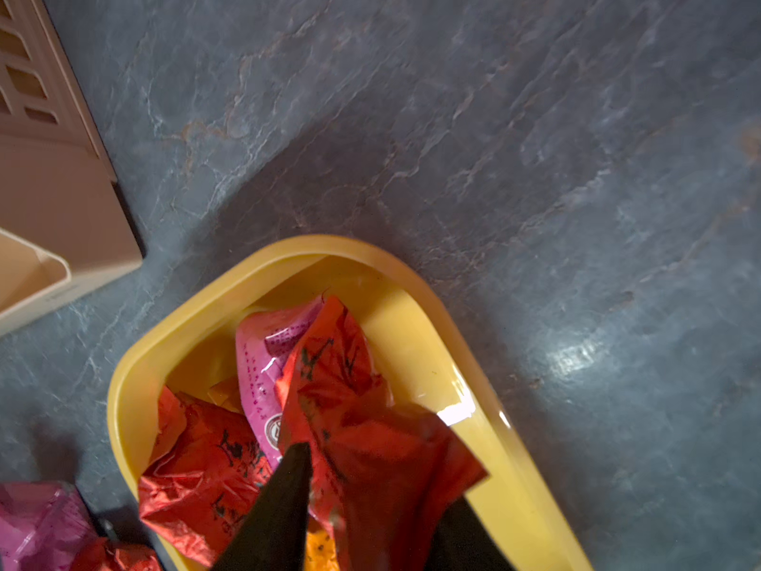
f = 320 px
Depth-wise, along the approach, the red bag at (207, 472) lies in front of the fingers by 2.7 cm.
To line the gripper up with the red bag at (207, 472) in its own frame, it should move 6.5 cm to the left and 4.3 cm down.
